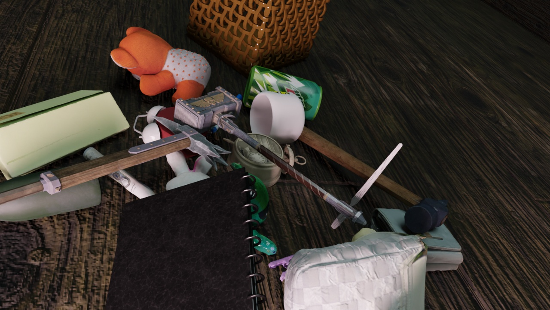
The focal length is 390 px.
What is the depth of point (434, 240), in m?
0.586
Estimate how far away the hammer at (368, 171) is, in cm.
68.3
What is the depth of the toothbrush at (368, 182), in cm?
55.7
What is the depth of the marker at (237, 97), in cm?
74.8
